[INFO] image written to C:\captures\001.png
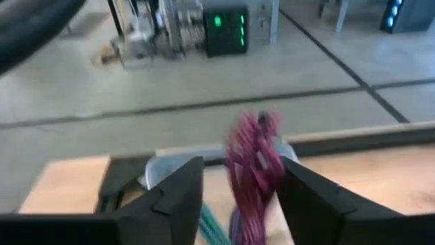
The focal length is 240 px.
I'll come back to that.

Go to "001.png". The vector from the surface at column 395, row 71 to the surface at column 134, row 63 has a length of 2.7 meters.
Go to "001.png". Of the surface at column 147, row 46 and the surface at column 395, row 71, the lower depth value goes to the surface at column 395, row 71.
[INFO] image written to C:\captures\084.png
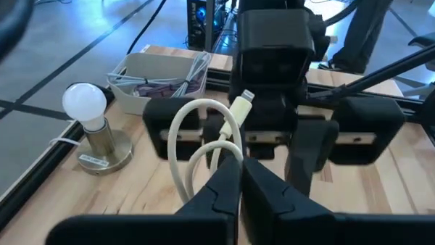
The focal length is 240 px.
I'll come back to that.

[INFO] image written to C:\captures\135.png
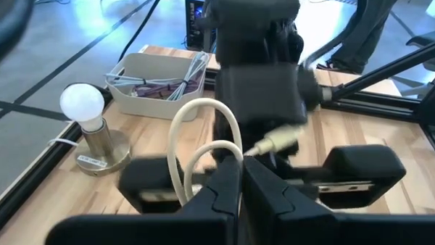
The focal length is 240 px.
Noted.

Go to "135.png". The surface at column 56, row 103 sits 1.8 meters from the camera.
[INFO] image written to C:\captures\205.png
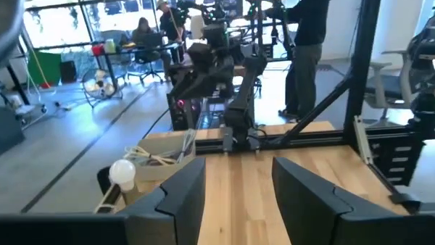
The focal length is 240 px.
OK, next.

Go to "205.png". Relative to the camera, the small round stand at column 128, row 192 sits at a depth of 0.6 meters.
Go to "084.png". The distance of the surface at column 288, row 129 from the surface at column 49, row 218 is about 0.4 meters.
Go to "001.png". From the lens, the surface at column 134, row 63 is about 2.7 meters away.
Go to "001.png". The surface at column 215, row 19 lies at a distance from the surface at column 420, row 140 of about 2.4 meters.
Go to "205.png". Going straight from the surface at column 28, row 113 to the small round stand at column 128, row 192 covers 4.1 meters.
